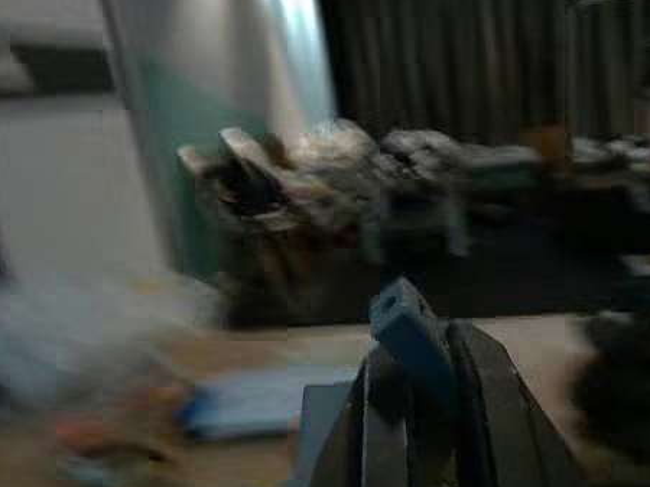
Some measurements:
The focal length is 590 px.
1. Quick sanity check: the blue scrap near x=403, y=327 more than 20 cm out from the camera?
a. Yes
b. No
b. No
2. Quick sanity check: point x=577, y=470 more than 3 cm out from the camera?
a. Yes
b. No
a. Yes
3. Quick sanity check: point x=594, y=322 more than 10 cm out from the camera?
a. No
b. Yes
b. Yes
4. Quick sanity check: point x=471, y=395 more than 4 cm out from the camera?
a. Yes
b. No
a. Yes
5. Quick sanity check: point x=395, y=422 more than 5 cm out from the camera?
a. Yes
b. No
a. Yes
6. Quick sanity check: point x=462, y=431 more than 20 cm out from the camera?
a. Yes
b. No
b. No
